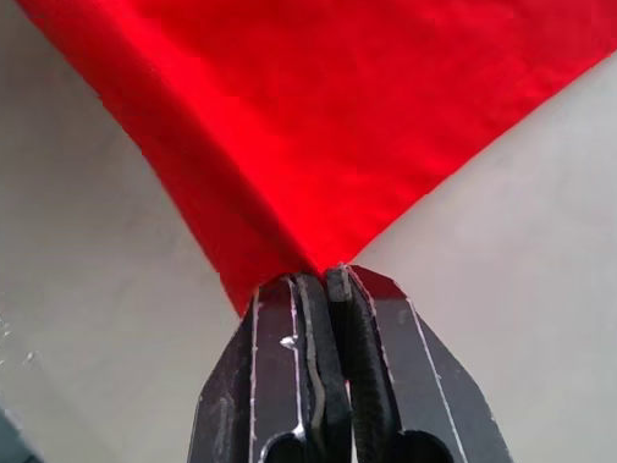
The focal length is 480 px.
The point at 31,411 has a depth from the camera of 6.6 inches.
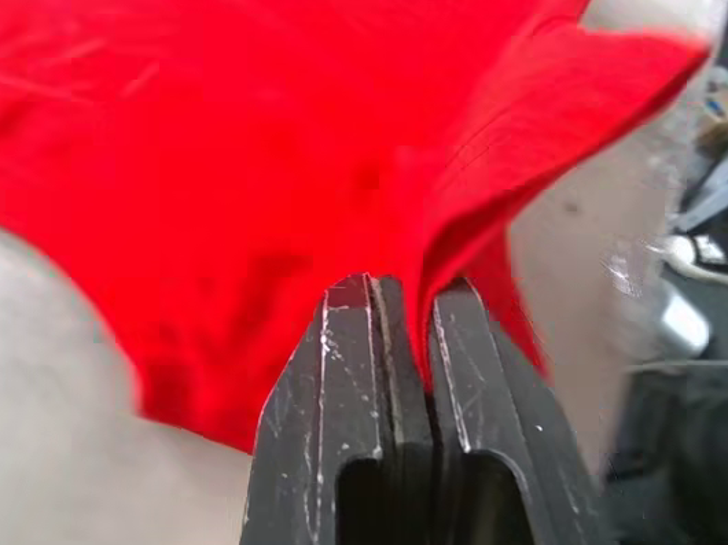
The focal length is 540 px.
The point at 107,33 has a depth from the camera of 7.7 inches.
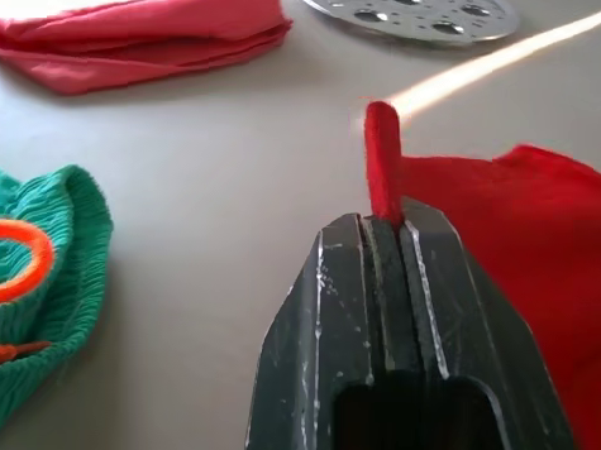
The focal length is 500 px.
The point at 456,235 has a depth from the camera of 2.8 inches.
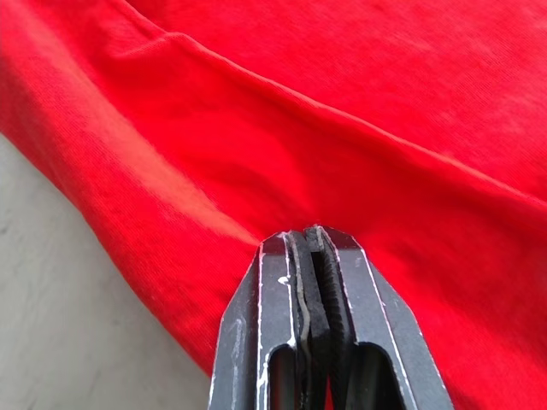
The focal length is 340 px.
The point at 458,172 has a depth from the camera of 3.3 inches.
